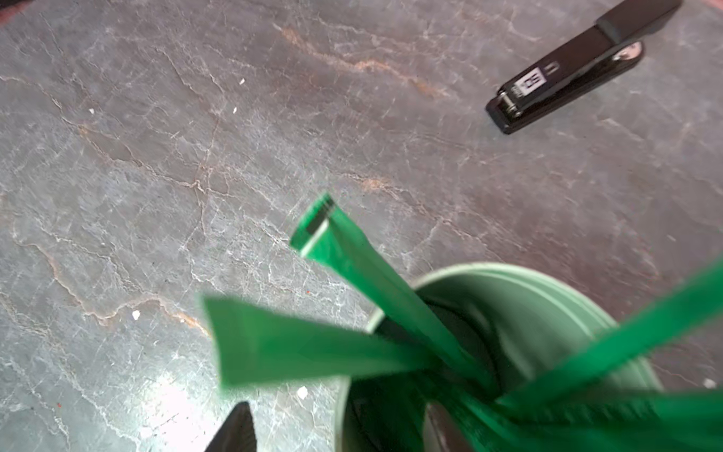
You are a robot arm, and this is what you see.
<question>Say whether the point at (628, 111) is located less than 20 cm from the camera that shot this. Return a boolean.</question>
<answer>false</answer>
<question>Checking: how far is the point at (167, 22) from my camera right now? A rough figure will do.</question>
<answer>I'd say 35 cm.</answer>
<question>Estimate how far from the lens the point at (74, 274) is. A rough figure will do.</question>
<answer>Its depth is about 28 cm.</answer>
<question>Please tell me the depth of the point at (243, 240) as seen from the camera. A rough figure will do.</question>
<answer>Approximately 29 cm.</answer>
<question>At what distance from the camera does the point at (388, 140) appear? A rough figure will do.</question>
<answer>The camera is 32 cm from the point at (388, 140).</answer>
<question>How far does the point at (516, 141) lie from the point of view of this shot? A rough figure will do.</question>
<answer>It's roughly 32 cm from the lens.</answer>
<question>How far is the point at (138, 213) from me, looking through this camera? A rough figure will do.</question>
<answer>It's about 30 cm away.</answer>
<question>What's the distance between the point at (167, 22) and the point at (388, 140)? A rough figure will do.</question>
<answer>Looks like 25 cm.</answer>
